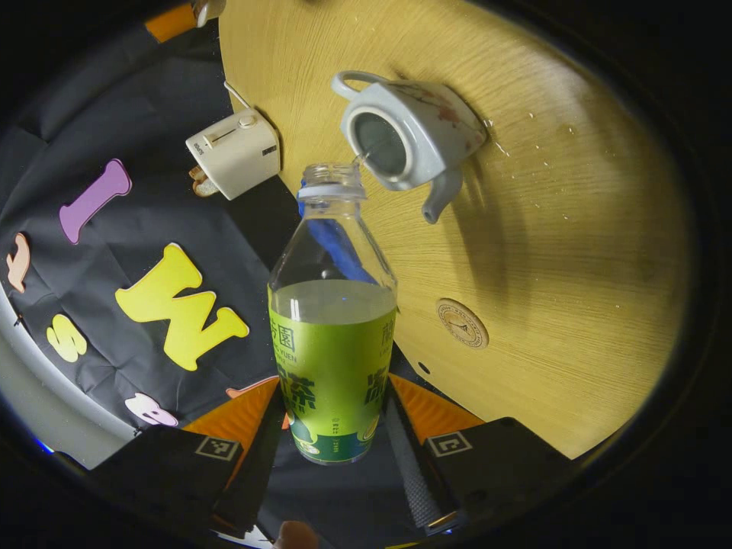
Tell me the distance from the viewpoint to the surface at (x=317, y=426). Report lengths in inches. Just the number.
3.8
please estimate depth for the surface at (x=140, y=316)
Report lengths in inches. Just the number.
17.2
What's the depth to the surface at (x=310, y=172) (inches)? Just the number.
3.8
I need the actual distance from the surface at (x=310, y=172) to the surface at (x=348, y=267), not the on-screen one. Report lengths in inches. Just the number.
2.0
Tell me the distance from the viewpoint to the surface at (x=212, y=257). Report lengths in inches. Just the number.
19.8
